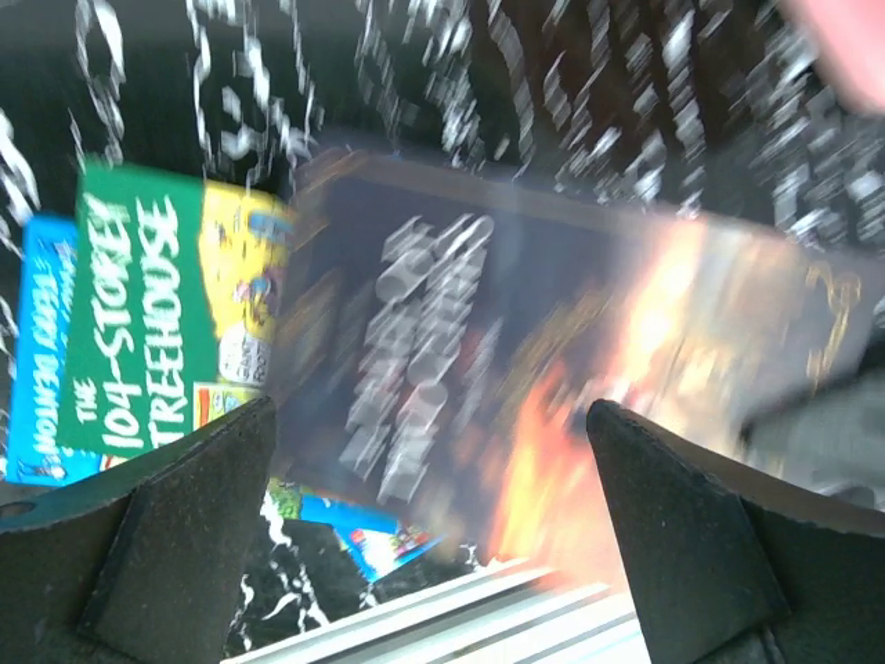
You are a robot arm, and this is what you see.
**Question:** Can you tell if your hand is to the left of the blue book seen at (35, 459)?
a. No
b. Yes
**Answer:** a. No

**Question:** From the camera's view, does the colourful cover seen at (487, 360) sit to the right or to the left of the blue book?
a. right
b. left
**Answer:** a. right

